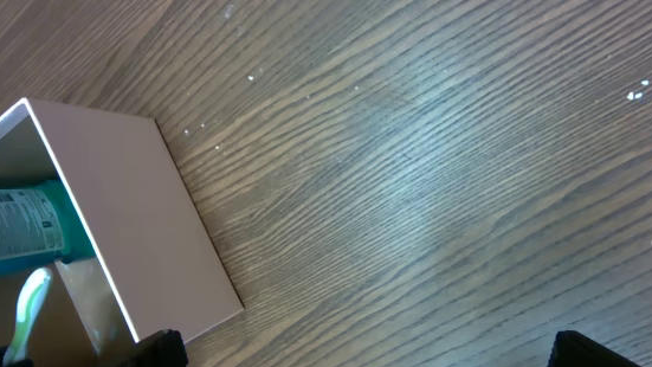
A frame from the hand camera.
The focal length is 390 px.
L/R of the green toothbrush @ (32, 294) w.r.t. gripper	Left
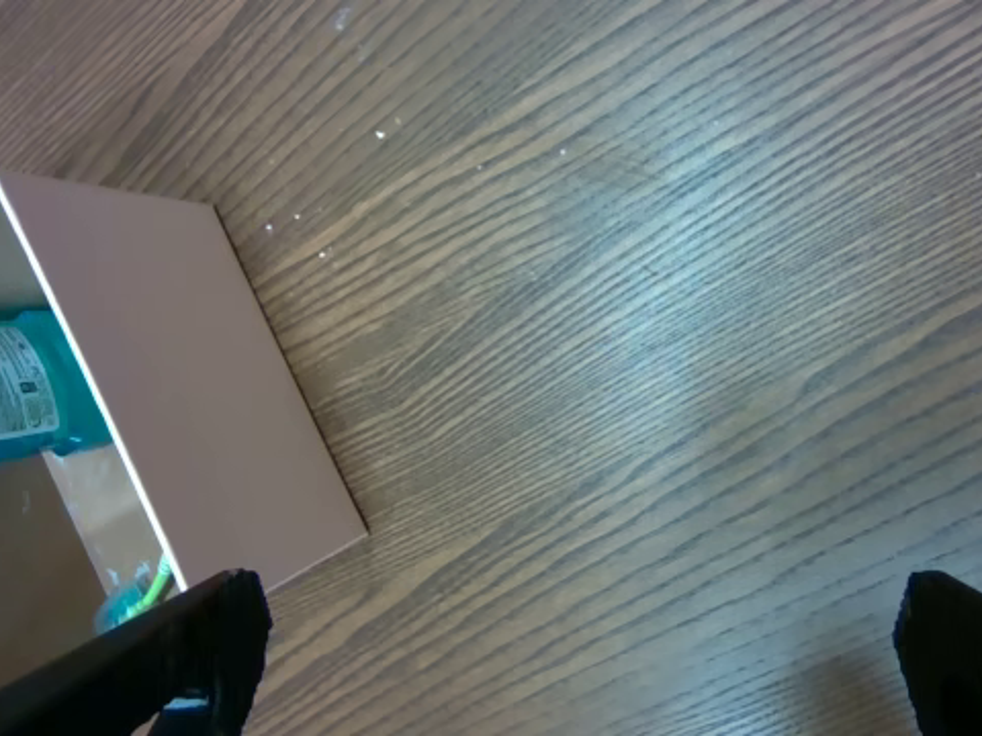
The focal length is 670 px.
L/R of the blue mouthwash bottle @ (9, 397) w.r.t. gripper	Left
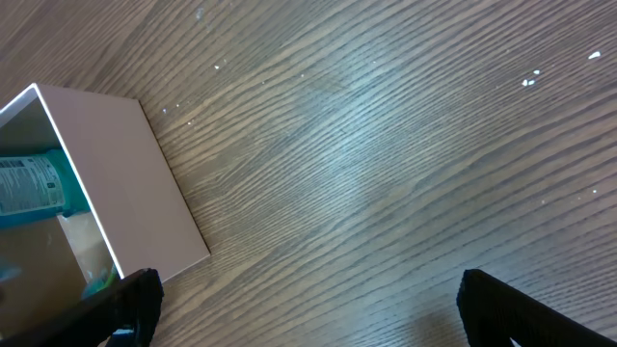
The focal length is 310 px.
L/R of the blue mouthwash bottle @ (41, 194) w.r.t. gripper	Left
